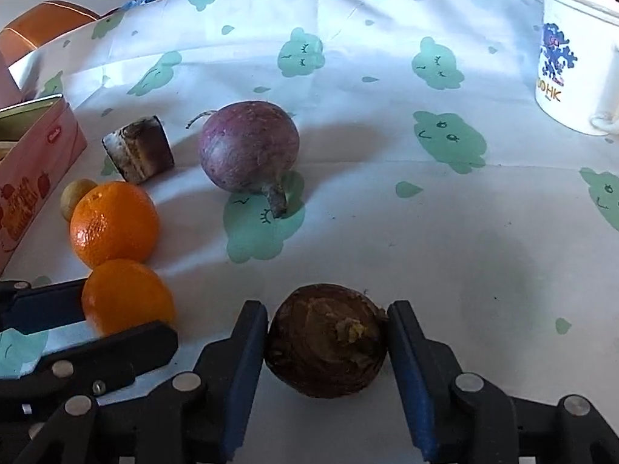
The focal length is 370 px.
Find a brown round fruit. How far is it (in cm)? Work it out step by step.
Location: (327, 349)
Edge pixels: (272, 322), (383, 361)
Size in pixels = √((383 − 272)² + (361 − 322)²) = 118 px
Actual size ≈ 3.7 cm
Distance = focal length × actual size ÷ size in pixels = 370 × 3.7 ÷ 118 = 11.6 cm
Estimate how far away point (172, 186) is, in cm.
20.9
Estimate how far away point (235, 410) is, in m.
0.08
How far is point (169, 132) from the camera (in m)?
0.25
